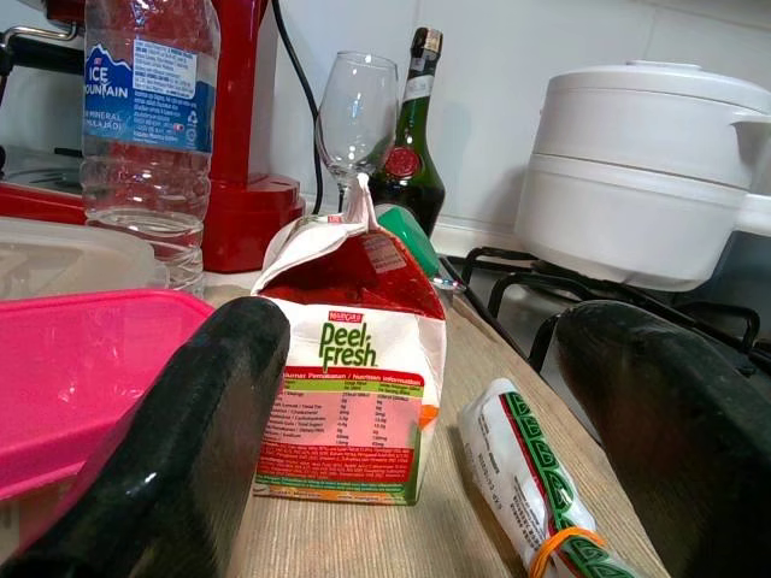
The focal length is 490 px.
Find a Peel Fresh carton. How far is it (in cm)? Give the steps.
Position in the image: (352, 424)
Endpoints: (346, 210), (352, 501)
Size in the image = sqrt((352 - 346)^2 + (501 - 210)^2) = 291 px
True size: about 9.5 cm
Depth = focal length * true size / size in the image = 490 * 9.5 / 291 = 16.0 cm
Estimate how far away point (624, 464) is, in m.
0.081
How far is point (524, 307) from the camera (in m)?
0.406
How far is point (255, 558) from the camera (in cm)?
13.5
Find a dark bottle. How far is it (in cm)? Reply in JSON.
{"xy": [407, 181], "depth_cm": 48.6}
